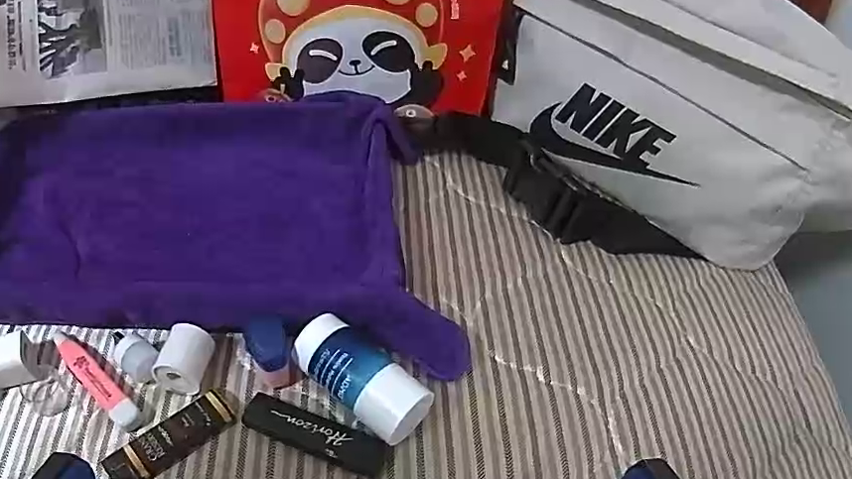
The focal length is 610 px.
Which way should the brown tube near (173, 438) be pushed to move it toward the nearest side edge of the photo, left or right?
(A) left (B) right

A

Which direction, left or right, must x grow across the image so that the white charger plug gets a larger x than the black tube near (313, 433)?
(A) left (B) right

A

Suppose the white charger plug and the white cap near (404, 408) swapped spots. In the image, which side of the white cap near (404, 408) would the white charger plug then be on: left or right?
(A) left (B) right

B

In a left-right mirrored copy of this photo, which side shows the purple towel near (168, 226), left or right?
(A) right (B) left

A

